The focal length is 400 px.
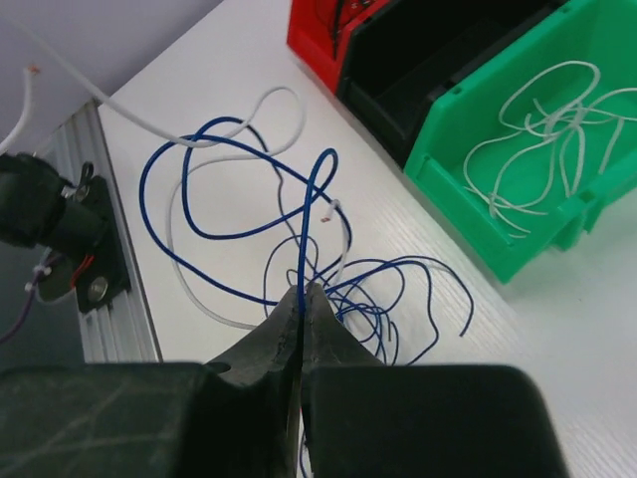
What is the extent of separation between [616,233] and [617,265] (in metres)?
0.023

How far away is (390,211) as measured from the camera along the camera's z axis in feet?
1.134

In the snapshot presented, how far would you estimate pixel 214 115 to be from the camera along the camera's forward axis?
1.657 ft

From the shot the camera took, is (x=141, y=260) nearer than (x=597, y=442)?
No

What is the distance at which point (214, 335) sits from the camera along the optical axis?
375mm

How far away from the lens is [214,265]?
40.8 centimetres

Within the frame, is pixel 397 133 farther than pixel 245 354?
Yes

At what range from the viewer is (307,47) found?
0.420 m

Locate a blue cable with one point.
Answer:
(304, 222)

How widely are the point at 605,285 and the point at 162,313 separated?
1.282 ft

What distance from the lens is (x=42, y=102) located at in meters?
0.624

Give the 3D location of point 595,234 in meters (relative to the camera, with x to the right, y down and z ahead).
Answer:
(0.193, -0.005, 0.273)

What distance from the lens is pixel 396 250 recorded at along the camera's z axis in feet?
1.082

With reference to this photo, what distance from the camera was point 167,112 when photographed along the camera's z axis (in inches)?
21.76

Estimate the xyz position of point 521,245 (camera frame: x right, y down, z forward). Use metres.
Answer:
(0.124, 0.002, 0.241)

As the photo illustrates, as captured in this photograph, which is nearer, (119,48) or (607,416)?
(607,416)

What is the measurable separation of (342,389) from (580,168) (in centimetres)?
31.9

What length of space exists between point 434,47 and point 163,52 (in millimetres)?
452
